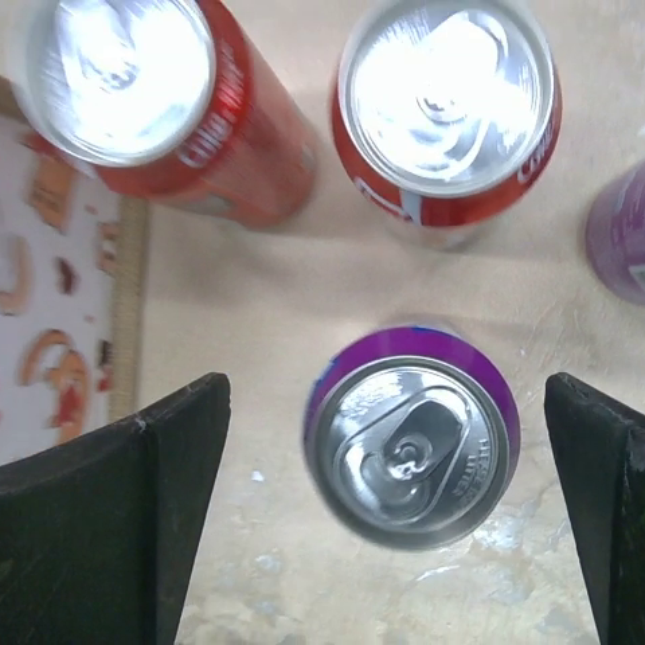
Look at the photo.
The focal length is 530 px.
A straight line from the purple beverage can at (411, 436) to the red cola can at (446, 100) would be 8.7 centimetres long.
In reality, the purple beverage can at (411, 436) is 6.0 centimetres wide.
The distance from the camera to the purple beverage can at (411, 436) is 14.0 centimetres.
The red cola can at (446, 100) sits 13.3 centimetres from the camera.
